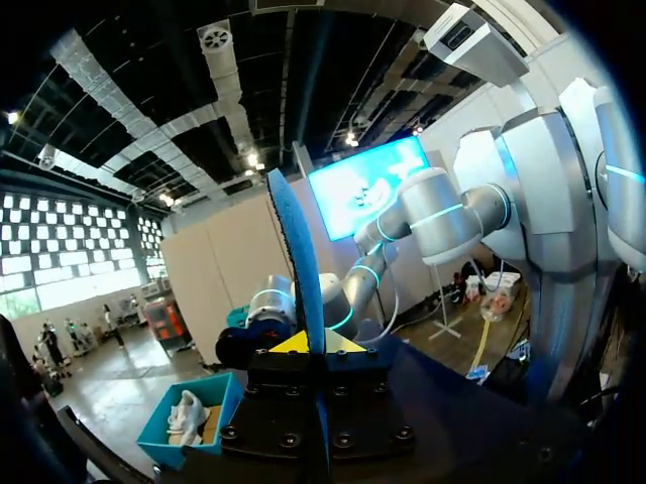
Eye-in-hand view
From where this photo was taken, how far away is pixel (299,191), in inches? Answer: That's 82.7 inches.
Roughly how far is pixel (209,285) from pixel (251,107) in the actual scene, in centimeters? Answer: They're about 482.0 centimeters apart.
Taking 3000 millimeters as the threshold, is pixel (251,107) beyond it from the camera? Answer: yes
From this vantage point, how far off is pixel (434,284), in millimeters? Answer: About 2461 millimeters from the camera.
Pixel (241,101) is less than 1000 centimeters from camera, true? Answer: yes
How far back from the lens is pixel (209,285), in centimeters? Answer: The camera is 211.8 centimeters from pixel (209,285).
